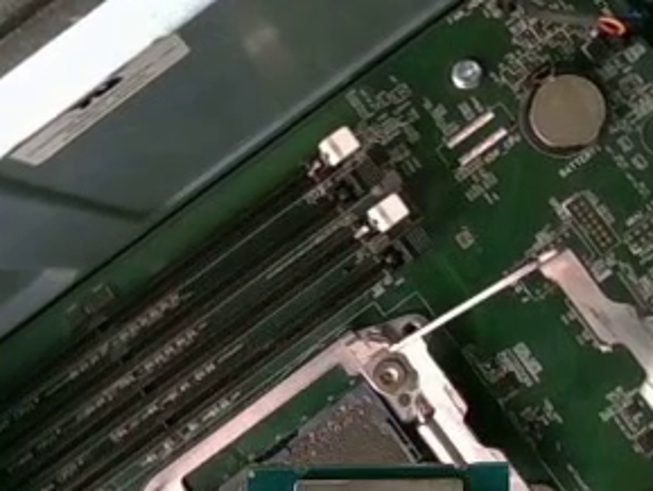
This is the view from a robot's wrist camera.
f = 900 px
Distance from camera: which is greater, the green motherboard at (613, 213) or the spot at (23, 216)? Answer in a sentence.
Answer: Of the green motherboard at (613, 213) and the spot at (23, 216), the more remote from the camera is the green motherboard at (613, 213).
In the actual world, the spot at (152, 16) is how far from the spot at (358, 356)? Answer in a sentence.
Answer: Between the spot at (152, 16) and the spot at (358, 356), the distance is 15.6 cm.
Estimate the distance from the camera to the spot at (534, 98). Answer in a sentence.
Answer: From the viewpoint of this photo, the spot at (534, 98) is 23.4 cm away.
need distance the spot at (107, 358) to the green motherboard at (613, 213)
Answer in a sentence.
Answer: The 3D distance between the spot at (107, 358) and the green motherboard at (613, 213) comes to 14.1 cm.
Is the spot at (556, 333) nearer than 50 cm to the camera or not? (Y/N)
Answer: Y.
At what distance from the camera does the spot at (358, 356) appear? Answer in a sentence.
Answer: The spot at (358, 356) has a depth from the camera of 23.6 cm.
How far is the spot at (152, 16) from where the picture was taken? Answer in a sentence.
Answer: The distance between the lens and the spot at (152, 16) is 9.2 cm.
